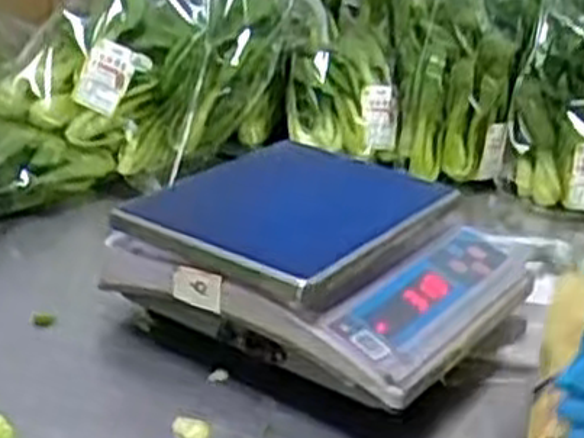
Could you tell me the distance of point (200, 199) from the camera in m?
0.967

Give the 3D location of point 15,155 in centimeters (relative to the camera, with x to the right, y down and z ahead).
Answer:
(-27.4, -6.2, 104.1)

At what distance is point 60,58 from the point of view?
3.635 ft

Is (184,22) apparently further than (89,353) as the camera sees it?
Yes

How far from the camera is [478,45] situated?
1259mm

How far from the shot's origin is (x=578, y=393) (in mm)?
705

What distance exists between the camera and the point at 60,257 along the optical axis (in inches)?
40.11

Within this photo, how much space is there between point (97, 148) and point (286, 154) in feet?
0.683

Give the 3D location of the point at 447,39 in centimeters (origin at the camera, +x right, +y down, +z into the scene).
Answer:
(18.7, -21.6, 125.7)

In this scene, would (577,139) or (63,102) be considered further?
(577,139)

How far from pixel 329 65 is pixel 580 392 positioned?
656mm

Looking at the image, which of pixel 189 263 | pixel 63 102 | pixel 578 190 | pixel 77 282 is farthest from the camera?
pixel 578 190

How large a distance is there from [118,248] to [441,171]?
510 mm

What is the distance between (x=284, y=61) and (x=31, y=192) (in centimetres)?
36.1

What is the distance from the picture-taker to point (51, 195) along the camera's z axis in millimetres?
1085

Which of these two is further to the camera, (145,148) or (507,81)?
(507,81)

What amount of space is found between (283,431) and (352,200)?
246 millimetres

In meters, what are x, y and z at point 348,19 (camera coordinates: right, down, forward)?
(0.073, -0.258, 1.354)

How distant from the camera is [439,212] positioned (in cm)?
101.2

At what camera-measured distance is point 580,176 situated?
125.9cm

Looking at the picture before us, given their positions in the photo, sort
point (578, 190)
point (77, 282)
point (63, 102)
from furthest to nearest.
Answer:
point (578, 190) → point (63, 102) → point (77, 282)

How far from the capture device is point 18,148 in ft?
3.427

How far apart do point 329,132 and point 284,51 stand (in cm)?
11.2
